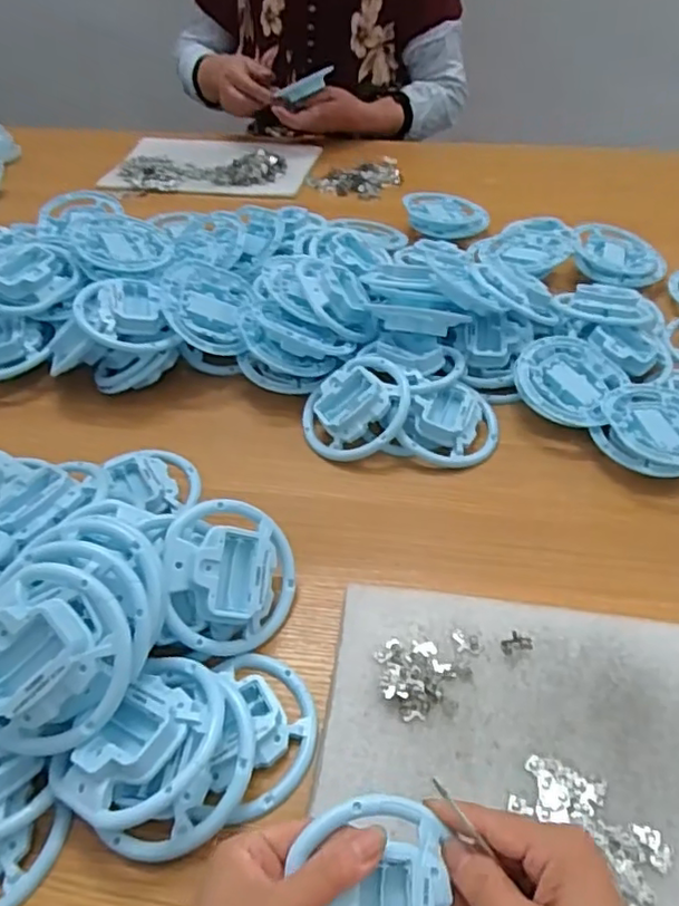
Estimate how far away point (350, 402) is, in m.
0.580
